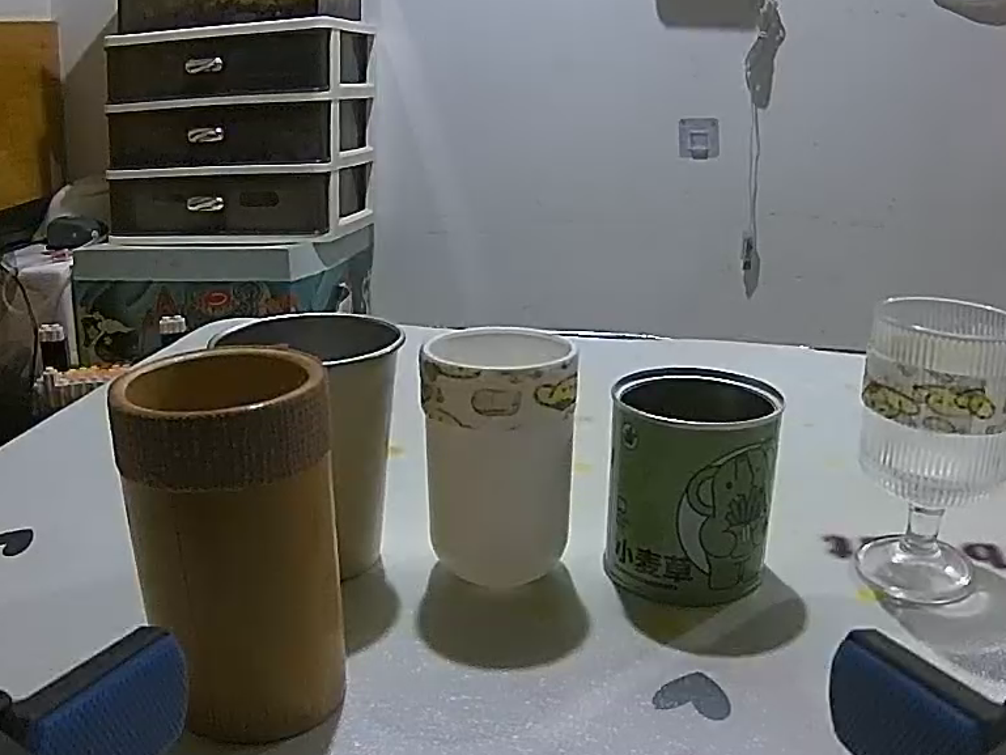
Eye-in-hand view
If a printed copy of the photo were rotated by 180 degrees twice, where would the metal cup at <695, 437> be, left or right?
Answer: Right.
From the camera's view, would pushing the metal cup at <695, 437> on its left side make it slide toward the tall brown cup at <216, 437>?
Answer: No.
